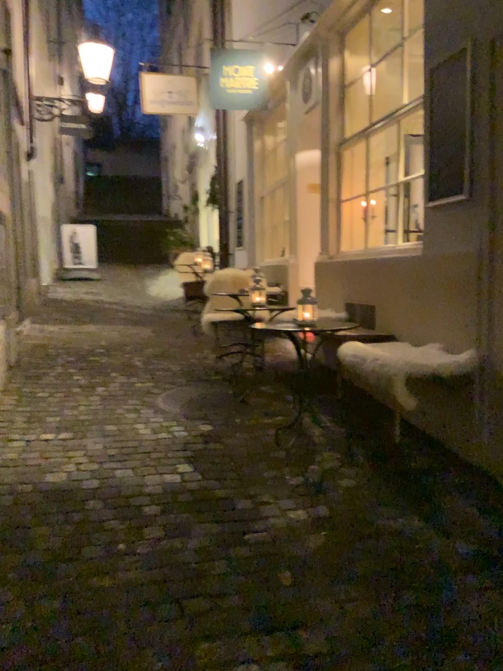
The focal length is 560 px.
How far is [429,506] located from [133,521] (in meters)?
1.34

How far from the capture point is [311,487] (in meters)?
2.81

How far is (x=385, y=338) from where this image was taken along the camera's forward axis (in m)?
3.95

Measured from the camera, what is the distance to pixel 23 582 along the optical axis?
1982 mm

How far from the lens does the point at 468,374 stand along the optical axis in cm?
290

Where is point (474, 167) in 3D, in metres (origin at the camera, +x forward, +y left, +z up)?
(2.87, -1.15, 0.82)

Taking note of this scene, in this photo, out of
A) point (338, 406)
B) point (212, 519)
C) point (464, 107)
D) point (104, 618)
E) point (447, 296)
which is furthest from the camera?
point (338, 406)

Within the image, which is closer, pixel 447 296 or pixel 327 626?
pixel 327 626

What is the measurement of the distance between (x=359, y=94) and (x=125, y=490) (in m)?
3.68

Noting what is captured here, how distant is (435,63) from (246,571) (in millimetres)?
2834

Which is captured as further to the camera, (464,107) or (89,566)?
(464,107)

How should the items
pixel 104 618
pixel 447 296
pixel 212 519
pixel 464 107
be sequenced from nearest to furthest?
pixel 104 618 < pixel 212 519 < pixel 464 107 < pixel 447 296

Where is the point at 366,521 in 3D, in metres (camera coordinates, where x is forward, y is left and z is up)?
(2.47, -0.52, -0.86)

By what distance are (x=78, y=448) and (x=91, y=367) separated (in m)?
1.76

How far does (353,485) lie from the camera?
2811 millimetres

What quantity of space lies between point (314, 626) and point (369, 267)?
9.16 ft

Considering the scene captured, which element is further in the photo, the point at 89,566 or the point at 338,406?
the point at 338,406

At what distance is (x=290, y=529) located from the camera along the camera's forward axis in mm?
2436

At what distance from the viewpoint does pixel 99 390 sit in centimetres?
424

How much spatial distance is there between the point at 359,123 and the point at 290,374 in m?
2.19

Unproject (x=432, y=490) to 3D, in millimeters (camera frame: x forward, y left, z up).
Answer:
(2711, -883, -787)

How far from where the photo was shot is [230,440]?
3.42 meters

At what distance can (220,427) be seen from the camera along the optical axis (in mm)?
3631
